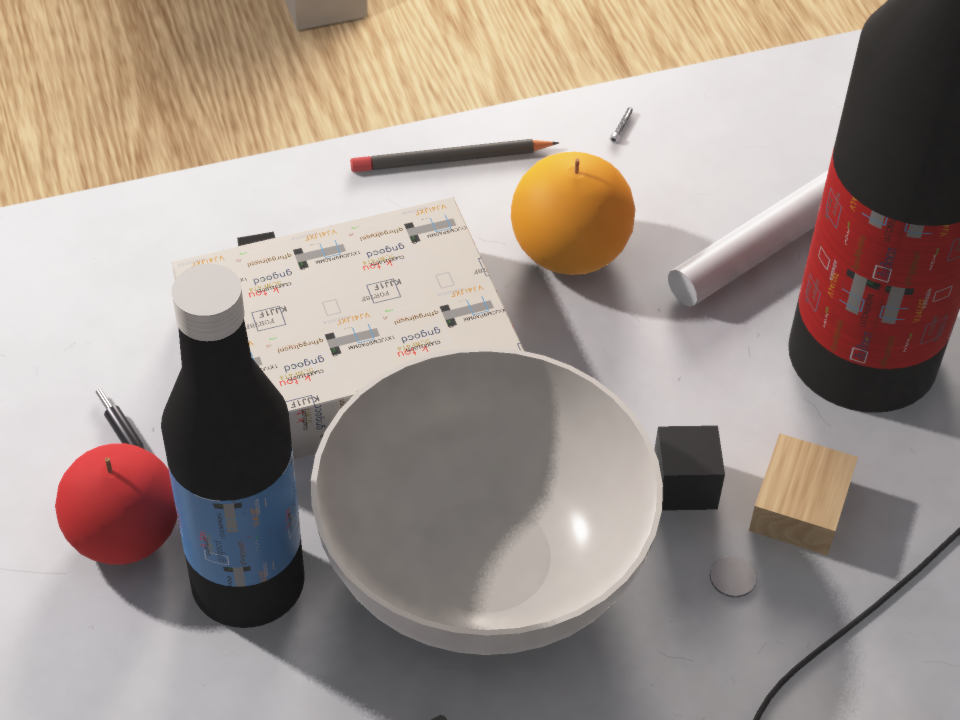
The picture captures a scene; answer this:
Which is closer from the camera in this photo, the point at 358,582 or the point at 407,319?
the point at 358,582

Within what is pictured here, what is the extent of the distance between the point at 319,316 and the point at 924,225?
1.094 feet

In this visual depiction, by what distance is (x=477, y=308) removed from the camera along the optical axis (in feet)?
3.398

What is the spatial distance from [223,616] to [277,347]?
156 millimetres

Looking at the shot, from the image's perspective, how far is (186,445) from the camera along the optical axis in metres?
0.843

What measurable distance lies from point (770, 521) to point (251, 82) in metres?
1.289

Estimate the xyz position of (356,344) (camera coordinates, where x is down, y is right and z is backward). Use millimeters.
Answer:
(-9, -68, -1017)

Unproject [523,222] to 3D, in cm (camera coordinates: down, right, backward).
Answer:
(-8.1, 2.6, -107.7)

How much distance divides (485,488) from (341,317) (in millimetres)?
127

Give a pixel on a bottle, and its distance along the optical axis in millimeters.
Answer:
[230,460], 842 millimeters

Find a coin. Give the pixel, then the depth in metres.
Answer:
(733, 576), 0.976 metres

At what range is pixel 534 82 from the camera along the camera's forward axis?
2141mm

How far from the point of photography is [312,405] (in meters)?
0.990

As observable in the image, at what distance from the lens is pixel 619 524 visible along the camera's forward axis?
96.4 cm

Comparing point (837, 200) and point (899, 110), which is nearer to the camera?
point (899, 110)

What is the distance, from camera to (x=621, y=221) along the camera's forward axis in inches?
42.28

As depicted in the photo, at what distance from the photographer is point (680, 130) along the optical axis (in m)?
1.195

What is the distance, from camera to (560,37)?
219.2cm
